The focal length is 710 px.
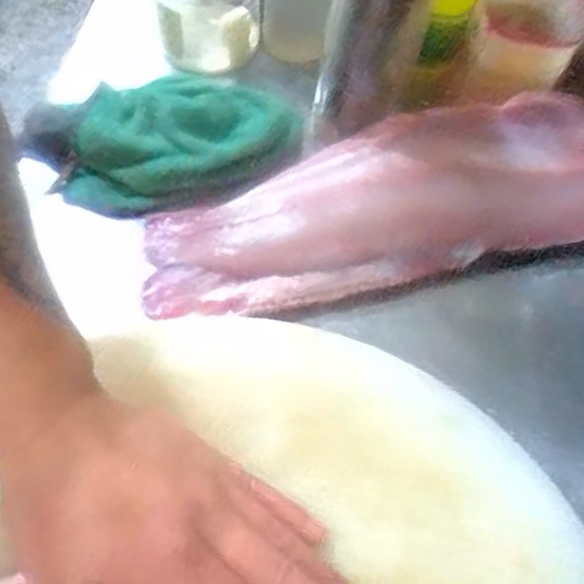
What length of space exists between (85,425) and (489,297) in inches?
11.30

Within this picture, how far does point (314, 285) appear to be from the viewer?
45.2 centimetres

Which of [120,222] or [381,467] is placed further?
[120,222]

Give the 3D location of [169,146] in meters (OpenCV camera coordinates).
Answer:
(-0.083, -0.099, 0.478)

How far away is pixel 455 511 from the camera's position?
14.46 inches

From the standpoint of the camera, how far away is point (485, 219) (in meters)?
0.472

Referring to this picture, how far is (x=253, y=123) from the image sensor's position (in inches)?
19.80

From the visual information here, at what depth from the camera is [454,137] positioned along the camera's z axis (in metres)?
0.495

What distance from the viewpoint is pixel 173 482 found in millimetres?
310

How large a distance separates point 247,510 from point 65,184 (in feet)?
0.910

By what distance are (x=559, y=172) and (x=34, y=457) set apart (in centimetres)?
38.1

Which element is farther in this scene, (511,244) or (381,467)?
(511,244)

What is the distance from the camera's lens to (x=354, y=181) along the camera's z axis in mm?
470

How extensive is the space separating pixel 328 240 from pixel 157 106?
0.485 feet

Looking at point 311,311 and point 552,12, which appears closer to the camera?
point 311,311

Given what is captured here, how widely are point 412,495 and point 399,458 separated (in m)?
0.020

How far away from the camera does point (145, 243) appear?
0.482 metres

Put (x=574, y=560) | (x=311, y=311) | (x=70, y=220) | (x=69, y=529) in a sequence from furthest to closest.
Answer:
1. (x=70, y=220)
2. (x=311, y=311)
3. (x=574, y=560)
4. (x=69, y=529)

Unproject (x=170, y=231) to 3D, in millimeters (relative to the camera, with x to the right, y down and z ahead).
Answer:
(-83, -41, 481)

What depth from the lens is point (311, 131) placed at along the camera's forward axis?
0.513 m

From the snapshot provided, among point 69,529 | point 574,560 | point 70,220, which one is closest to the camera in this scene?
point 69,529

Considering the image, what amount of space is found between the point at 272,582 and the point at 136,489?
7.4 cm

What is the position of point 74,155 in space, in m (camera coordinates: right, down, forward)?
(-0.150, -0.094, 0.486)
